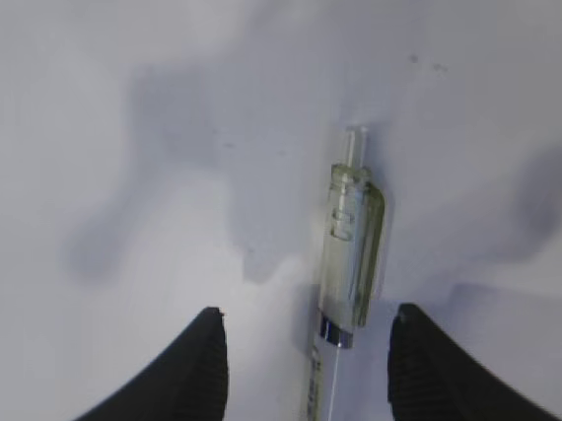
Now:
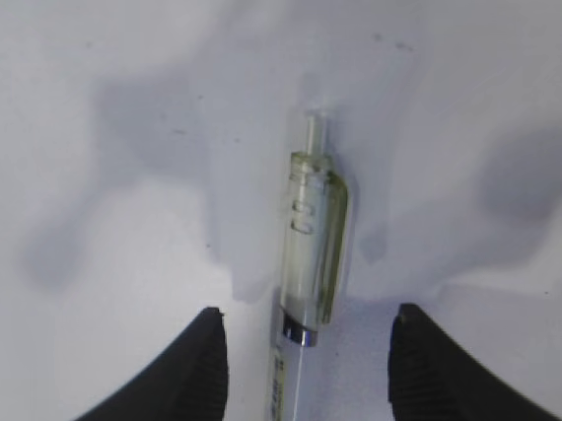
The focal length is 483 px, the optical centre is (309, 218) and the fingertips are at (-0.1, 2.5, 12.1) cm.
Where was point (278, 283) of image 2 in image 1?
[317, 287]
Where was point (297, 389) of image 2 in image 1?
[332, 390]
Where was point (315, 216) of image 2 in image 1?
[353, 224]
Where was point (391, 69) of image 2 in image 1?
[426, 88]
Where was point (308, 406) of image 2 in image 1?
[343, 406]
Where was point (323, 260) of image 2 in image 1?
[360, 265]
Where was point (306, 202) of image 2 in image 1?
[345, 211]
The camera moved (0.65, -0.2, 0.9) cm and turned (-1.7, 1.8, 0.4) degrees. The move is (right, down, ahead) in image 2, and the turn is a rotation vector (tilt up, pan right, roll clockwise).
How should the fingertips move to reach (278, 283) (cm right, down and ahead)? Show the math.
Same point in image 1: (317, 287)
Lens distortion: small
Corrected for the turn = (317, 287) rotated by (1.7, -1.8, -0.4) degrees = (302, 272)
Parallax in x = 302 - 278 = 24 px
Pixels from centre = 302 - 309 = -7 px
Depth = (focal length * move right - pixels from centre * move ahead) / parallax = (483 * 0.65 - (-7) * 0.9) / 24 = (313.95 - (-6.3)) / 24 = 320.25 / 24 = 13.3 cm
Right of the camera = (x - centre x) * depth / focal length = (278 - 309) * 13.3 / 483 = -0.9 cm
Down from the camera = (y - centre y) * depth / focal length = (283 - 218) * 13.3 / 483 = 1.8 cm
Offset = (right, down, depth) - fingertips = (-0.9, 1.8, 13.3) - (-0.1, 2.5, 12.1) = (-0.8, -0.7, 1.2) cm
If I closed now, would that point be between the fingertips? maybe
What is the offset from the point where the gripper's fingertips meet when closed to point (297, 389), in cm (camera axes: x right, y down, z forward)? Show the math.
Same point in image 1: (332, 390)
Lens distortion: small
Corrected for the turn = (332, 390) rotated by (1.7, -1.8, -0.4) degrees = (318, 374)
Parallax in x = 318 - 297 = 21 px
Pixels from centre = 318 - 309 = 9 px
Depth = (focal length * move right - pixels from centre * move ahead) / parallax = (483 * 0.65 - 9 * 0.9) / 21 = (313.95 - 8.1) / 21 = 305.85 / 21 = 14.6 cm
Right of the camera = (x - centre x) * depth / focal length = (297 - 309) * 14.6 / 483 = -0.4 cm
Down from the camera = (y - centre y) * depth / focal length = (389 - 218) * 14.6 / 483 = 5.2 cm
Offset = (right, down, depth) - fingertips = (-0.4, 5.2, 14.6) - (-0.1, 2.5, 12.1) = (-0.3, 2.7, 2.5) cm
If I closed now, would that point be between the fingertips? no
